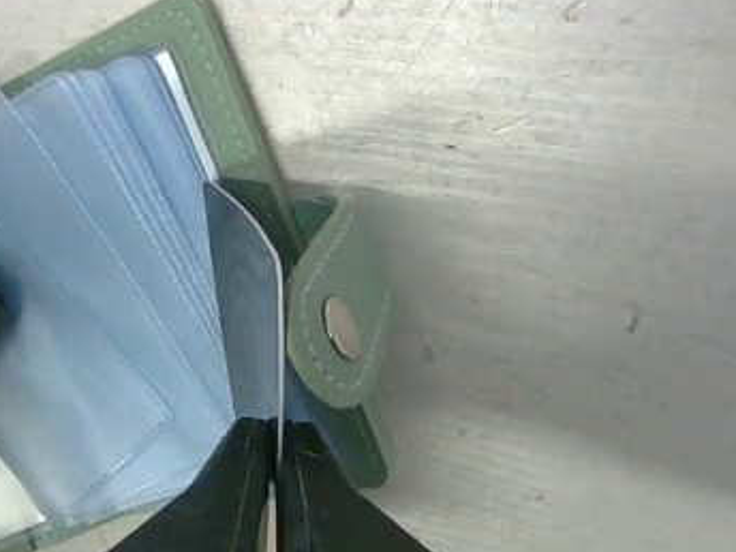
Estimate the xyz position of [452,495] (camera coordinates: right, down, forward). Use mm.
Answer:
(17, 45, 173)

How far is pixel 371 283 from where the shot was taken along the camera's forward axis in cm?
14.8

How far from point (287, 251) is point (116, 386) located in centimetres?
5.6

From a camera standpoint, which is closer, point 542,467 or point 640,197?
point 640,197

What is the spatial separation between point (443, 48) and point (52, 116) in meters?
0.08

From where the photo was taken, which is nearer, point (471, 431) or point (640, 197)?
point (640, 197)

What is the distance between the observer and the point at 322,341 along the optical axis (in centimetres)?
13.5

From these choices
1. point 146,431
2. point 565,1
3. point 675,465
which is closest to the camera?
point 565,1

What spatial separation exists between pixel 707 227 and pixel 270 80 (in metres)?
0.08

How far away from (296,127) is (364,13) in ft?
0.08

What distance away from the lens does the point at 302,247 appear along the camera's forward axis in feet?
0.52

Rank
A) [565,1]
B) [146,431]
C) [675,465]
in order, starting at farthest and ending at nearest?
[146,431] → [675,465] → [565,1]

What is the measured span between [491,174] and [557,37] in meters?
0.02

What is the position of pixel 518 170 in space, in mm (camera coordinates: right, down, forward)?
(25, -17, 145)

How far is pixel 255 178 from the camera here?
0.16m

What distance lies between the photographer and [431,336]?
16.1cm

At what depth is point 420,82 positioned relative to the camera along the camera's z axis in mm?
145

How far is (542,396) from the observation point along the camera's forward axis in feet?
0.52

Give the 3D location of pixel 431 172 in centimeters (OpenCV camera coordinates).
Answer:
(1.1, -1.8, 15.0)

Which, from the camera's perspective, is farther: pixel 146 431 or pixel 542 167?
pixel 146 431

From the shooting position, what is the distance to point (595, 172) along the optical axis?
0.14 m

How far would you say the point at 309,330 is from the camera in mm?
133

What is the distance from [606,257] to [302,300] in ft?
0.17
